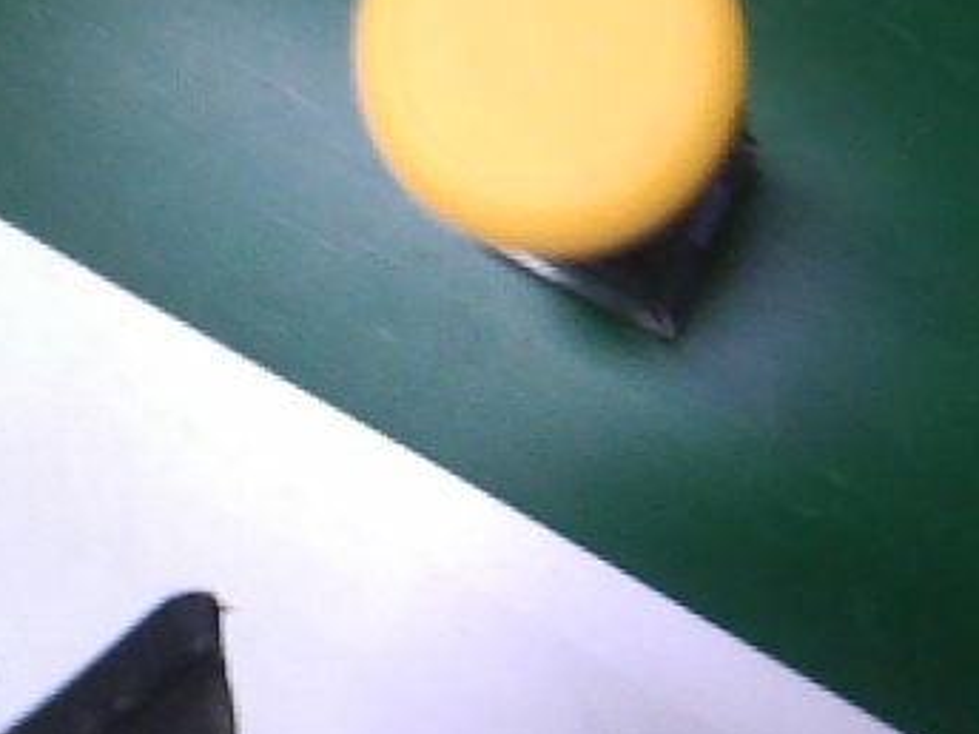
Operator: remaining fingertip advance to the yellow button, in centimetres?
Robot: Roughly 1.6 centimeters.
Operator: I'm trying to aim at the yellow button — tell me the sideways and up/down shift. Give it in centimetres.
Robot: 0.8 centimeters to the left and 5.3 centimeters up.
